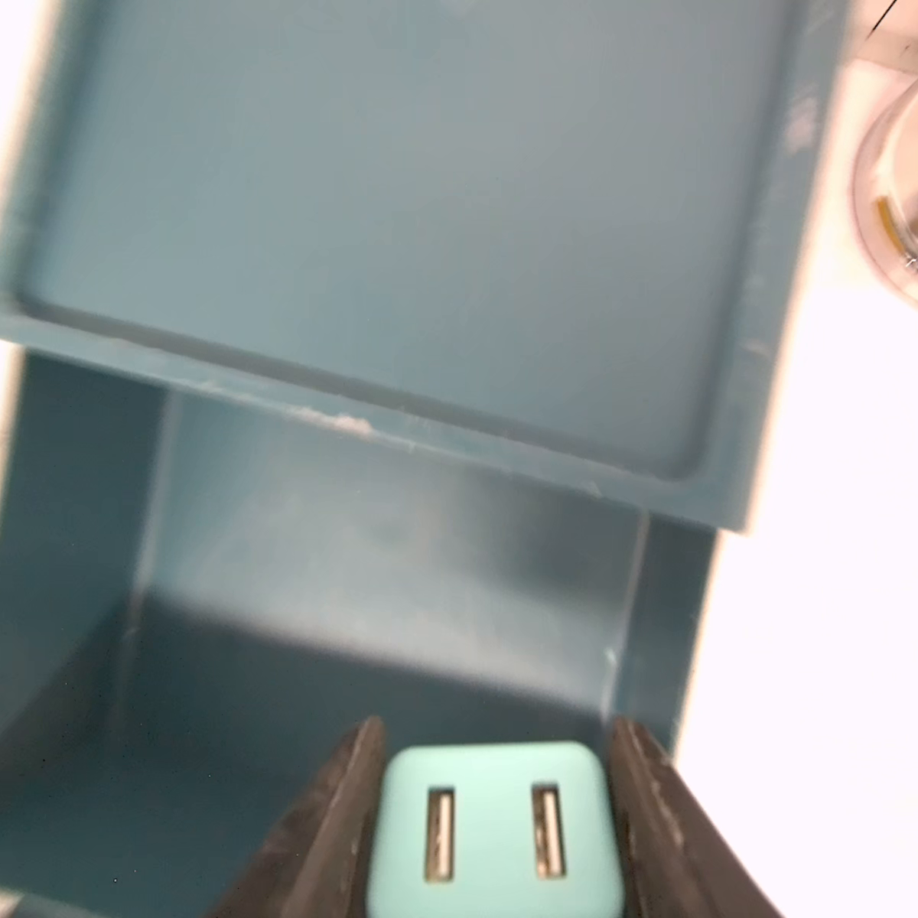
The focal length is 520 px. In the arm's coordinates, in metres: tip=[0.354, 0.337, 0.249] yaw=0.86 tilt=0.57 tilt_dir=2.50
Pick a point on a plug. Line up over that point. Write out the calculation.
Plug: at (496, 839)
Spot straight below the gripper: (500, 752)
Offset right in the picture ≈ 0.001 m
Offset up in the picture ≈ -0.001 m
Picture right, in the arm's axes = (cos(yaw), sin(yaw)) = (cos(0.86), sin(0.86)) = (0.652, 0.758)
Picture up, in the arm's axes = (-sin(yaw), cos(yaw)) = (-0.758, 0.652)
Move = offset right × picture right + offset up × picture up = 0.001 × (0.652, 0.758) + (-0.001) × (-0.758, 0.652) = (0.001, 0.000) m
New position = tip + move = (0.354, 0.337) + (0.001, 0.000) = (0.355, 0.337) m
Length of the move = √(0.001² + 0.000²) = 0.001 m
Lined up to begin with (within 0.02 m)? 0.001 < 0.02, so yes
